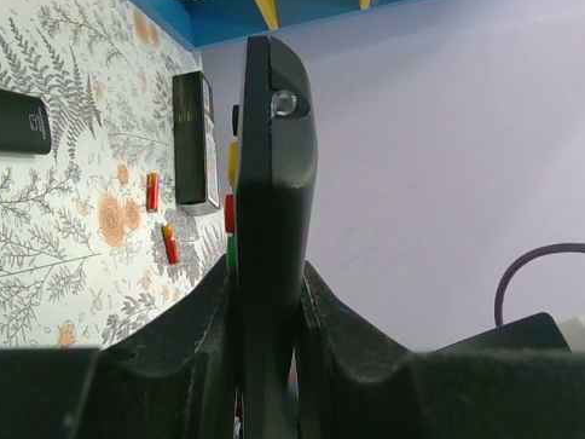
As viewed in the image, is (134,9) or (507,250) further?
(507,250)

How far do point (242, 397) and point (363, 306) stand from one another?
708 mm

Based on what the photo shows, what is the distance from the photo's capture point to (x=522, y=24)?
0.76 m

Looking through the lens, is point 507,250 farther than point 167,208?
Yes

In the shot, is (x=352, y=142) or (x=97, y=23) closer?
(x=97, y=23)

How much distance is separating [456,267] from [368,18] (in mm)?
435

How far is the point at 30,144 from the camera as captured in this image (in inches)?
11.52

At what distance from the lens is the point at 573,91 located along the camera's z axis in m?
0.75

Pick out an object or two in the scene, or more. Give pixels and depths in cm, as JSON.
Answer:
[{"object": "remote control", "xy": [272, 160], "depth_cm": 7.5}]

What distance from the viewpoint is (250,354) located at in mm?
97

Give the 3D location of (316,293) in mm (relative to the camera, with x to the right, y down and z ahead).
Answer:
(5, 17, 110)

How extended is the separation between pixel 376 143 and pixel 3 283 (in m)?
0.63

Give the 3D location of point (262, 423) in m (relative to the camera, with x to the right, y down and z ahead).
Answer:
(-0.007, 0.046, 0.106)

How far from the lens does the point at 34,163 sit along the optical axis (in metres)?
0.31

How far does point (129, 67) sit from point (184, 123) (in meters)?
0.12

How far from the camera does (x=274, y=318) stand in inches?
3.66

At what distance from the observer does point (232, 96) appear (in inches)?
32.12

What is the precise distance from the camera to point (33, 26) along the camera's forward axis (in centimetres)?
33.4
